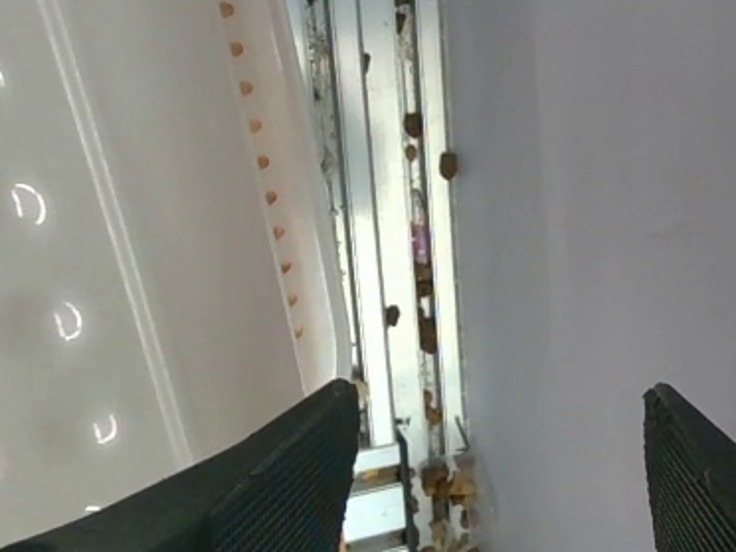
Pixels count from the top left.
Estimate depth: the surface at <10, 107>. 26.8 centimeters.
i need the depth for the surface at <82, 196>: 27.3 centimeters.
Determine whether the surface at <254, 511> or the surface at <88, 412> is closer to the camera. The surface at <254, 511>.
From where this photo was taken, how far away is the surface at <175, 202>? 27.5 centimeters.
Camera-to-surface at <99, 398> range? 28.5 centimeters.
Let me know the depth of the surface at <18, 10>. 26.3 centimeters.
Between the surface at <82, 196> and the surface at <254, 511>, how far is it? 19.5 centimeters.
